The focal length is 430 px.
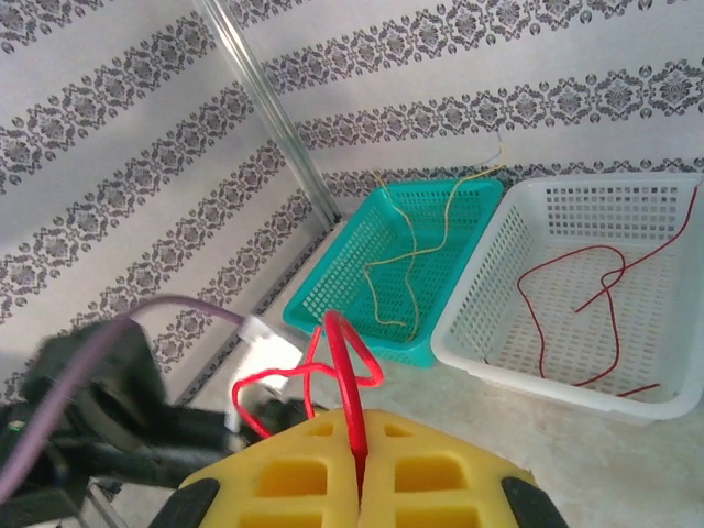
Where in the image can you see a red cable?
(592,299)

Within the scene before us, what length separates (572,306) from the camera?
0.591 m

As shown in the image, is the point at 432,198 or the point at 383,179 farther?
the point at 383,179

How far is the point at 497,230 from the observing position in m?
0.627

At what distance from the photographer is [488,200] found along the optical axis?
27.12 inches

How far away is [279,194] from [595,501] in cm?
79.5

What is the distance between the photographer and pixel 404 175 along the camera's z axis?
873 mm

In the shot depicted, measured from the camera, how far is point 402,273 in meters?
0.791

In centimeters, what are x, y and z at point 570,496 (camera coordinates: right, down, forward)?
(22.5, 23.5, 44.2)

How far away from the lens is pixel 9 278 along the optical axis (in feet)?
2.059

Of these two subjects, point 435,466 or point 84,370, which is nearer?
point 435,466

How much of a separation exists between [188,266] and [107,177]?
0.213m

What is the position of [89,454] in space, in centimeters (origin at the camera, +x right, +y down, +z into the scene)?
(-17.6, 12.5, 28.8)

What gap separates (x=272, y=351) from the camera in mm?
292

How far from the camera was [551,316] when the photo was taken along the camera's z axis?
594 mm

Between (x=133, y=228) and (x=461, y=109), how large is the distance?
1.936 ft

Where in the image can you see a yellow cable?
(413, 256)

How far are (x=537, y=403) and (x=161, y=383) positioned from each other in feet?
1.426

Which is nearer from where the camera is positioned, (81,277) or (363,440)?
(363,440)
